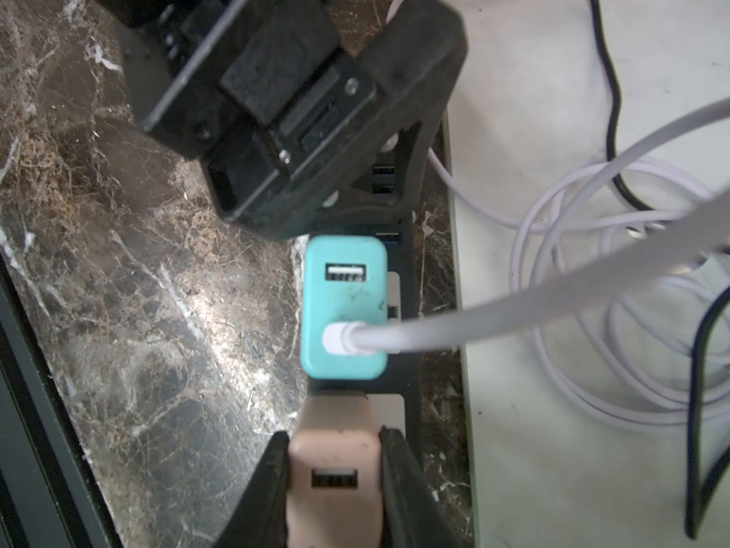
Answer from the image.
What's the range from the camera to the surface at (235, 20)? Use a full sentence.
From the viewpoint of this photo, the surface at (235, 20) is 5.8 centimeters away.
Say how far the surface at (25, 140) is from the surface at (594, 445). Use a full sentence.
A string stretched from the surface at (25, 140) to the surface at (594, 445) would measure 35.8 centimeters.
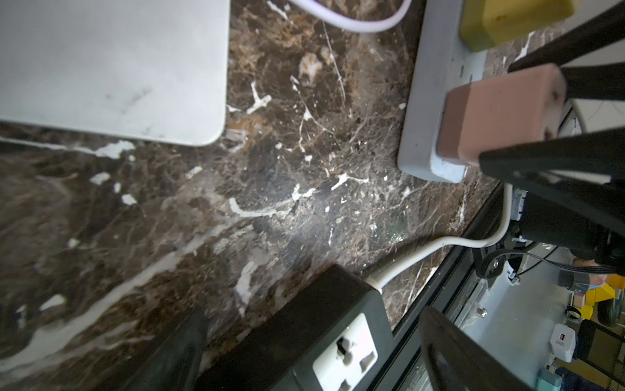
What's the range from the camera to the surface at (287, 241)? Use a full sentence.
From the viewpoint of this photo, the surface at (287, 241) is 11.9 centimeters away.
Say how far the black multi-socket power strip at (304, 332) is from the surface at (287, 241). Use a full sentence.
A string stretched from the black multi-socket power strip at (304, 332) to the surface at (287, 241) would measure 4.1 centimeters.
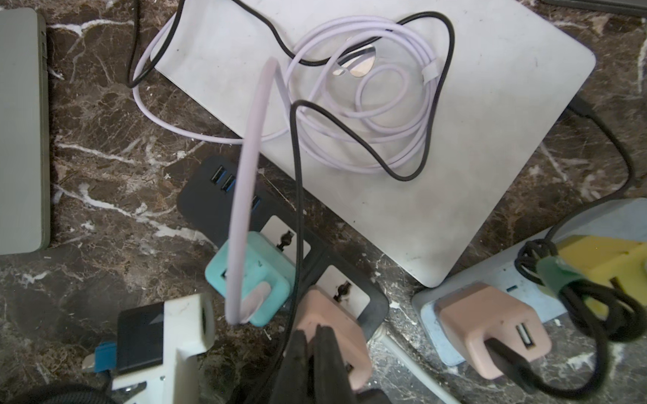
What's the range from the camera to the surface at (149, 6)? Use a full sentence.
From the viewpoint of this photo, the surface at (149, 6) is 22.7 centimeters away.
Say how far the surface at (97, 252) is from the surface at (149, 6). Use a full sentence.
A string stretched from the surface at (97, 252) to the surface at (149, 6) would measure 21.9 centimeters.
